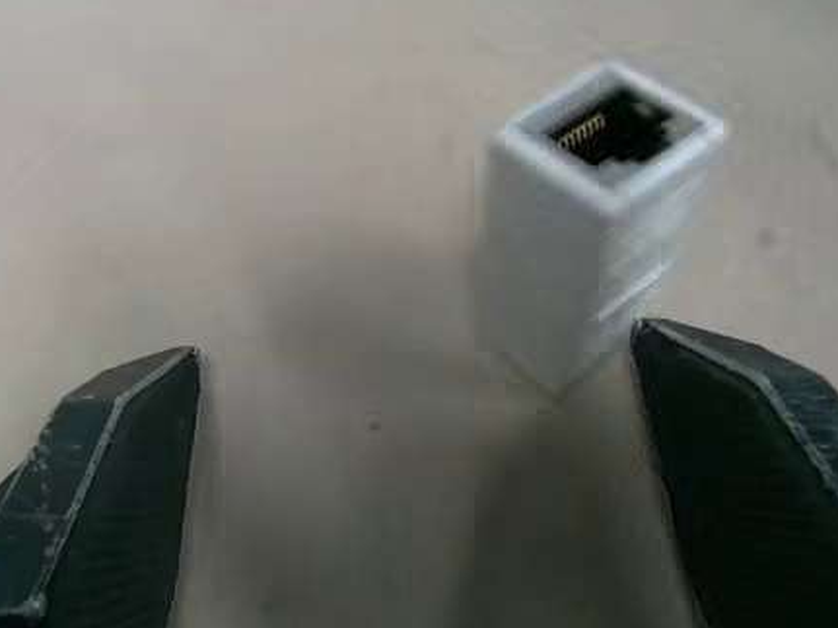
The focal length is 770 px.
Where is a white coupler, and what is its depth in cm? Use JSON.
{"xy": [597, 214], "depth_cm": 8.0}
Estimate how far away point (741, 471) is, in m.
0.073
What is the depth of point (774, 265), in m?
0.112
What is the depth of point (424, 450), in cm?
9.9
